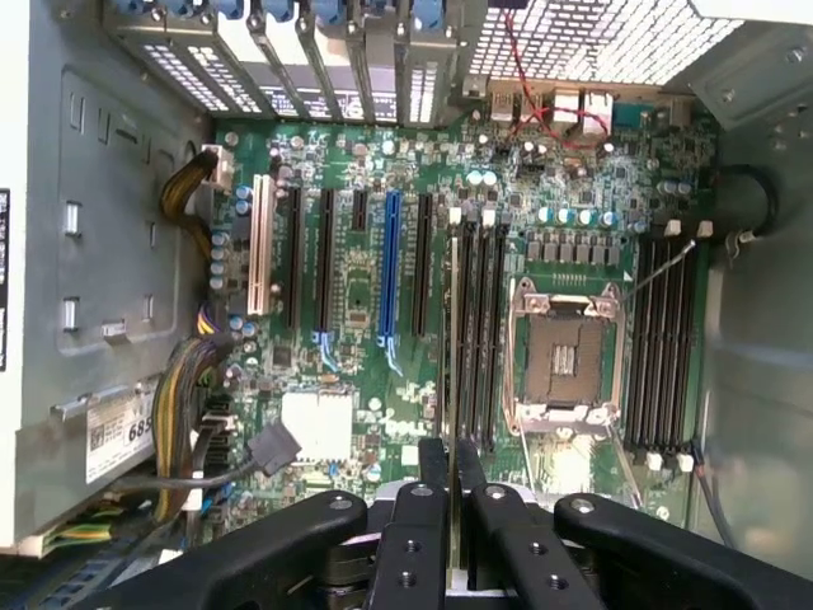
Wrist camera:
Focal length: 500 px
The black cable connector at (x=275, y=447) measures 0.024 m across.
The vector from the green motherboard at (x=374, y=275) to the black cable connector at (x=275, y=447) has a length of 0.121 m.
